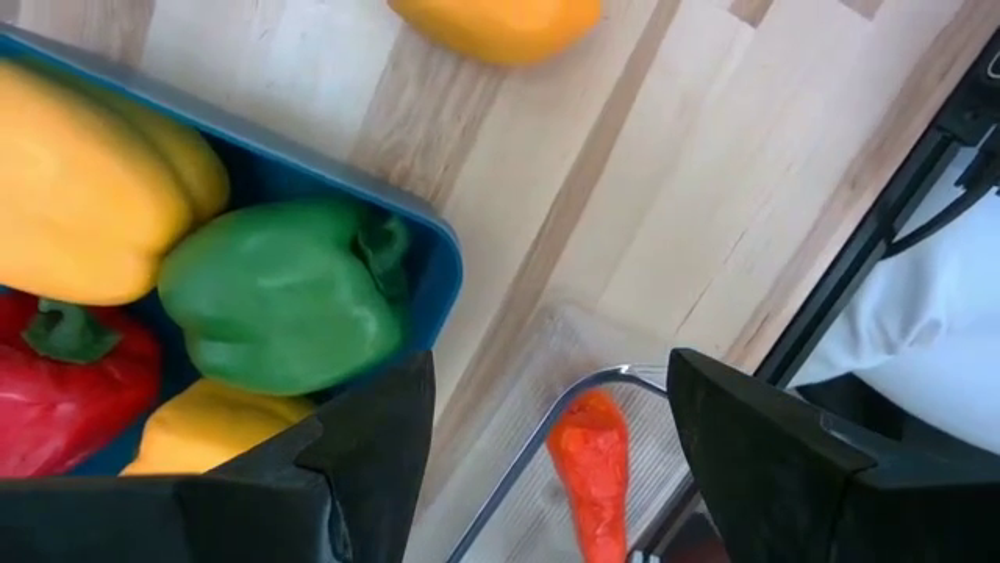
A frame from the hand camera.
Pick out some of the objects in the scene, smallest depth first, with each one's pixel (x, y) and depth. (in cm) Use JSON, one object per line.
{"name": "yellow bell pepper", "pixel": [99, 185], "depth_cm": 15.2}
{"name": "green bell pepper", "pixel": [296, 297], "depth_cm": 16.9}
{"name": "red bell pepper", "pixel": [72, 379], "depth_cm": 18.7}
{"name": "yellow bell pepper", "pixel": [208, 424], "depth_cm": 19.9}
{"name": "blue plastic bin", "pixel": [263, 164], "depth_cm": 21.7}
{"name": "red bell pepper", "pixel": [588, 446], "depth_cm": 24.8}
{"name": "clear plastic container", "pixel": [505, 501], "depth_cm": 29.5}

